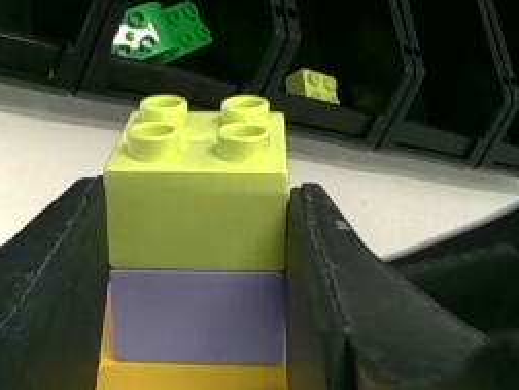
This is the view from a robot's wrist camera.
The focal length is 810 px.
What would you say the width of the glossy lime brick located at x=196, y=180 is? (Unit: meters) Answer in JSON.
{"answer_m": 0.030}

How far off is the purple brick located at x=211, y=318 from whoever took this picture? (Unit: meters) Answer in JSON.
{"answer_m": 0.141}

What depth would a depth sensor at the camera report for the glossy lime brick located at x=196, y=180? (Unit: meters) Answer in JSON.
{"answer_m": 0.134}

